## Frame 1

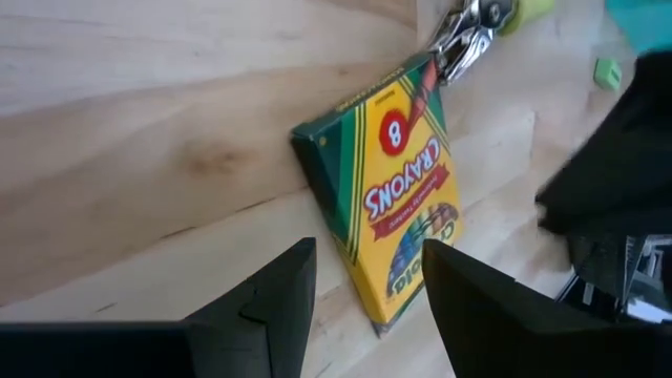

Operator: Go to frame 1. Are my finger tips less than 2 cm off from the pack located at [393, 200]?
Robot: no
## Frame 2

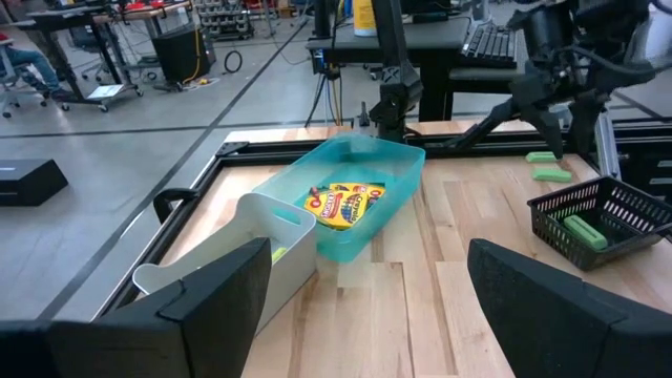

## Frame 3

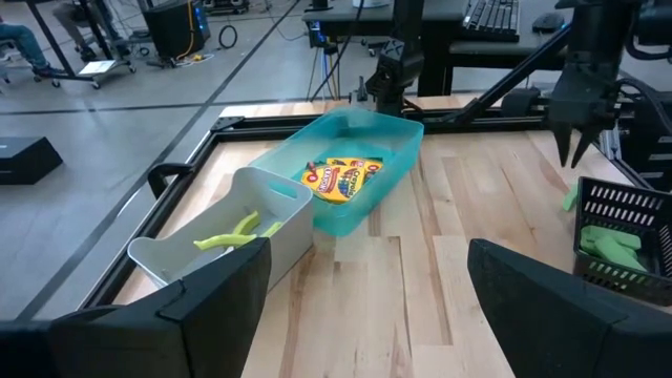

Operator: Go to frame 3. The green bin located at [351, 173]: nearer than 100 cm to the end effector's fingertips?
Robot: yes
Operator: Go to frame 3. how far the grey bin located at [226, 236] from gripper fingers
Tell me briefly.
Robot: The fingertips are 35.7 cm from the grey bin located at [226, 236].
